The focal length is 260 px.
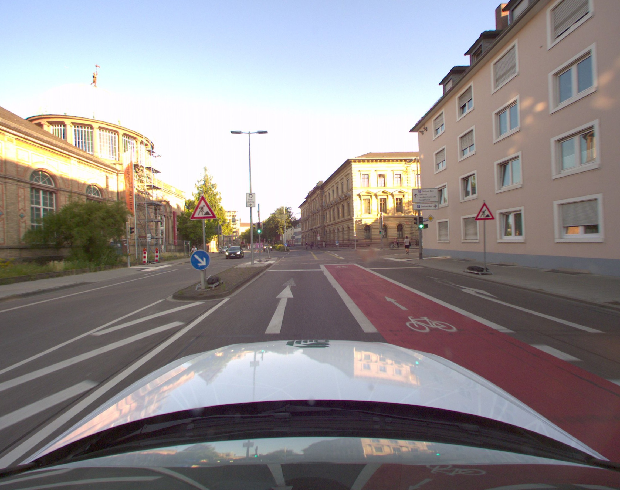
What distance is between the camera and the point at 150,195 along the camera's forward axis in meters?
33.1

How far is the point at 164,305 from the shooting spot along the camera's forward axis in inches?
267

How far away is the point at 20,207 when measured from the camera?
18.0m

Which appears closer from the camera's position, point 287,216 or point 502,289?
point 502,289

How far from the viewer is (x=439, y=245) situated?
810 inches

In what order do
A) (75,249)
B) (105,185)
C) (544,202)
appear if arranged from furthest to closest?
(105,185) → (75,249) → (544,202)

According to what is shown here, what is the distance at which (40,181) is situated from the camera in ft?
65.1

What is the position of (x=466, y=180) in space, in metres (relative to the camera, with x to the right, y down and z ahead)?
(10.24, -4.18, 17.28)

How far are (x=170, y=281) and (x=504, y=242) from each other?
16.8 m

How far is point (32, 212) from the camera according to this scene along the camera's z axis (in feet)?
62.8

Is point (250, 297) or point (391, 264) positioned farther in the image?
point (391, 264)

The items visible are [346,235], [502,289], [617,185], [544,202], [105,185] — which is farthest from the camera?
[346,235]

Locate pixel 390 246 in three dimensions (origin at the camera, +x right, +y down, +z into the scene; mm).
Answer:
(14740, 188, 48582)

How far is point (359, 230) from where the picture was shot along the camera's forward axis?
158 ft

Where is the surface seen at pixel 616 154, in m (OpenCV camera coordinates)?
(10.23, -3.00, 8.91)

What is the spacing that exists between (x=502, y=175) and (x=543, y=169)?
8.70 feet

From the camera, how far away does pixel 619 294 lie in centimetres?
676

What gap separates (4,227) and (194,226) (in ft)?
72.4

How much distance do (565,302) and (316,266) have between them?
463 inches

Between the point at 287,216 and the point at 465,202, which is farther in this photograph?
the point at 287,216

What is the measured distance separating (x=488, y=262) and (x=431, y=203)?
5.89m

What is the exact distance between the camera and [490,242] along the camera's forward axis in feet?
49.3

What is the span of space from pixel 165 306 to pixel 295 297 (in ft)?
10.6
